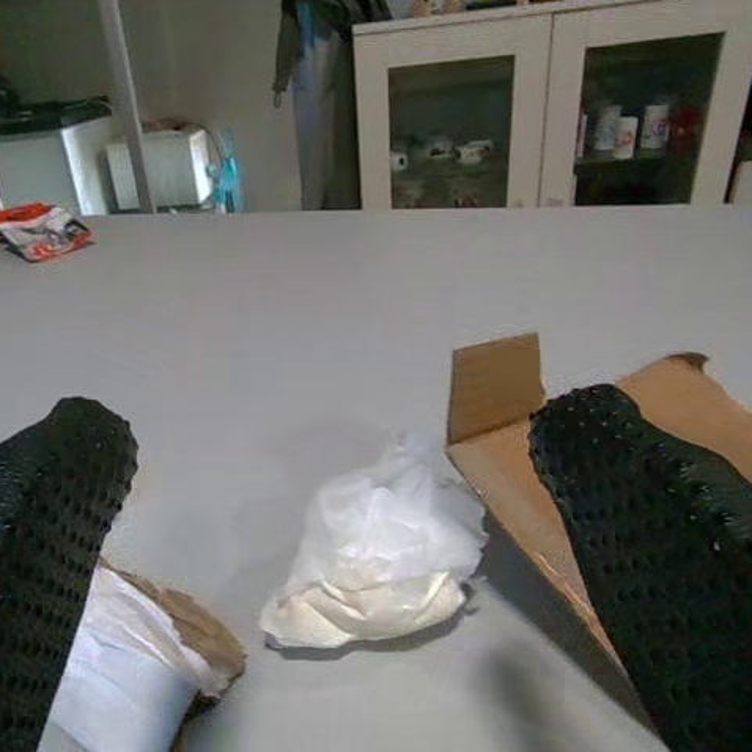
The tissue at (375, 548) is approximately 4.7 centimetres in width.
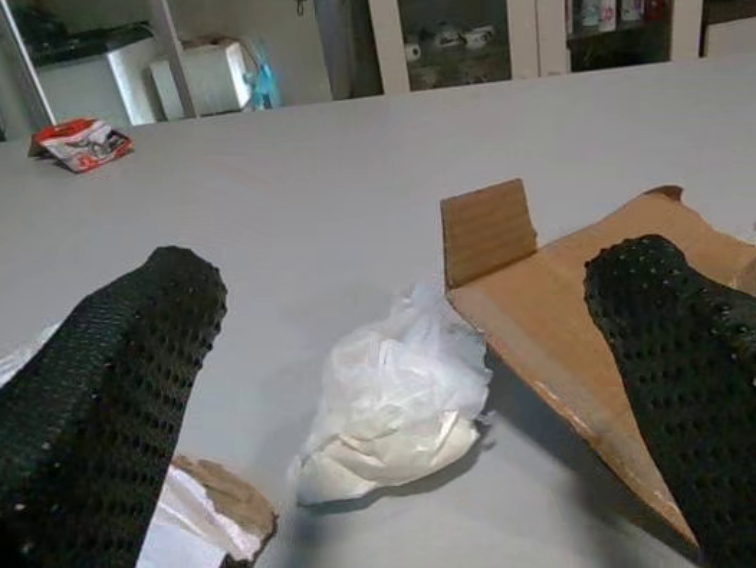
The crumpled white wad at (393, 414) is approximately 4.4 centimetres in width.
